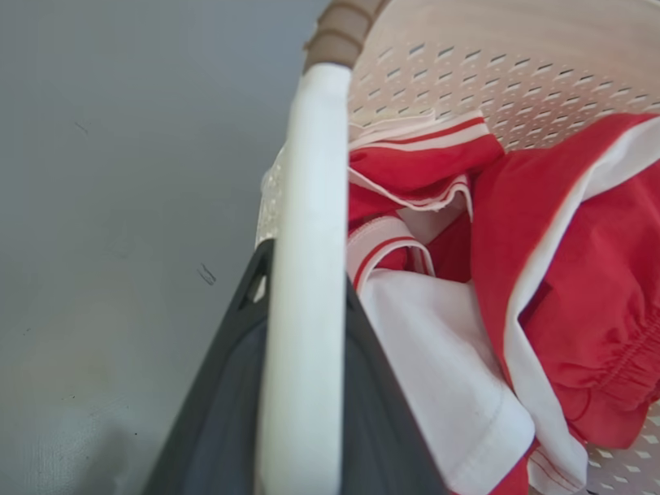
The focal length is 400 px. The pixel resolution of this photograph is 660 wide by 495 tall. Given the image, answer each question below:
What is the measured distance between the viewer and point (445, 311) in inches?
6.26

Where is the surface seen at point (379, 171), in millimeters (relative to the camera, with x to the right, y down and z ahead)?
(20, -31, 165)

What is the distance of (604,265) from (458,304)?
0.170 feet

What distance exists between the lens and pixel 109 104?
242 mm

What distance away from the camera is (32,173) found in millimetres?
227

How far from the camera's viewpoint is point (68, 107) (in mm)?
233

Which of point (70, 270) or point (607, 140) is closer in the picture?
point (607, 140)

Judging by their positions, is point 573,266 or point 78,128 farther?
point 78,128

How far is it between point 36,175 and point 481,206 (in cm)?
25.5

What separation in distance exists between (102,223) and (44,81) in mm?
102

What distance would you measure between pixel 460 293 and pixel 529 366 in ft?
0.11

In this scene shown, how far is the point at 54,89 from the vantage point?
0.760 ft

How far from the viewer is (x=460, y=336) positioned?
157 mm

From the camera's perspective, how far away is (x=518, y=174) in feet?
0.51

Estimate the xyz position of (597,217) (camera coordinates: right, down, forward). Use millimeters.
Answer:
(96, -11, 152)

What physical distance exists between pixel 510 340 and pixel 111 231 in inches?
8.98

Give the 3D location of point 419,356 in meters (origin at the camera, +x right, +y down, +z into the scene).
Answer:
(0.032, 0.040, 0.152)

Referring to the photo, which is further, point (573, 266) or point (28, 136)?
point (28, 136)

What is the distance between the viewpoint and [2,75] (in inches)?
8.84

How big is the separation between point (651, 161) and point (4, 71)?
344mm

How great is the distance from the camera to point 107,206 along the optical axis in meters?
0.24
